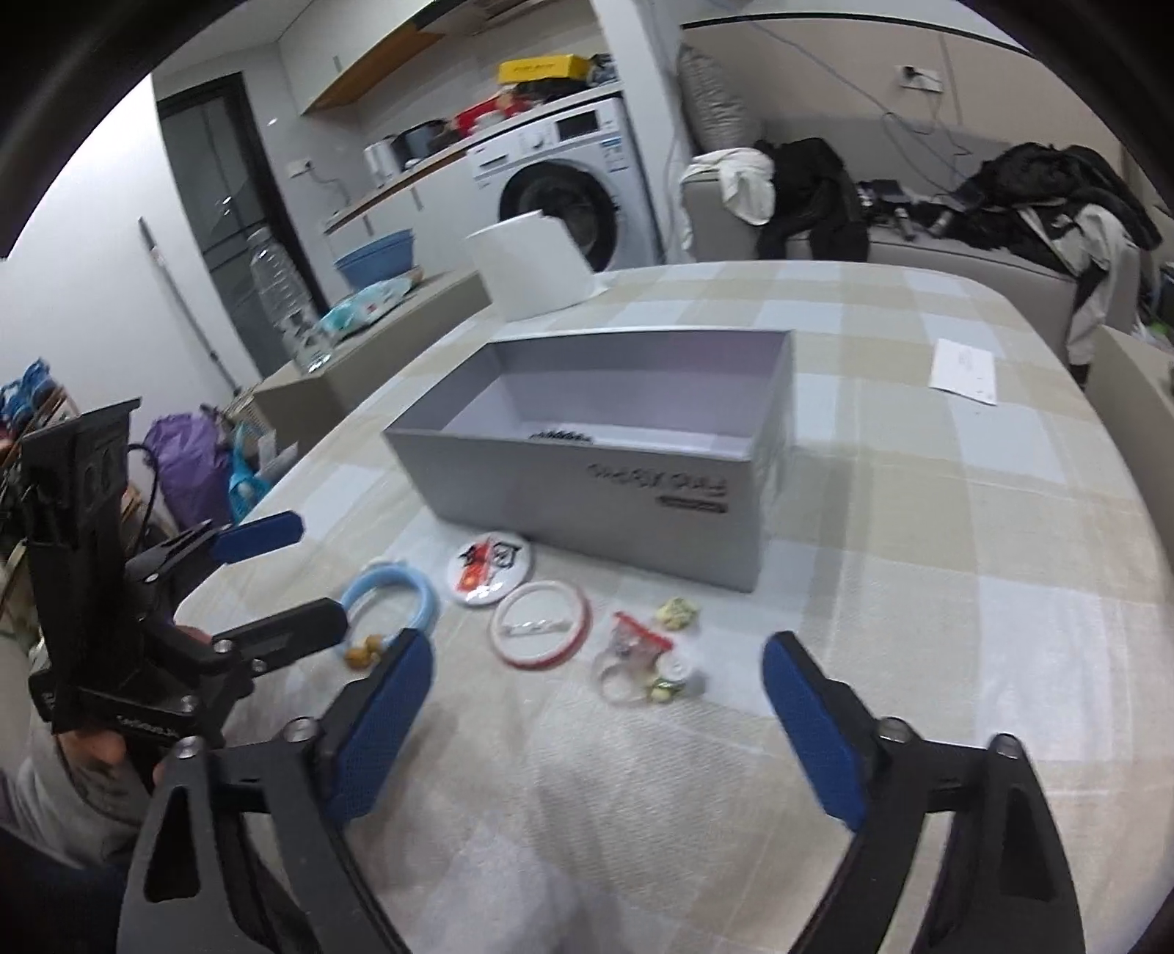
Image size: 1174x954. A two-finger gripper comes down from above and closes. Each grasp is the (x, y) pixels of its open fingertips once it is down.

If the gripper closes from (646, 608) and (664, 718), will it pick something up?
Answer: No

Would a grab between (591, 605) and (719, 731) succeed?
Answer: No

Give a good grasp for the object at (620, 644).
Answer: [[600, 638], [715, 680]]

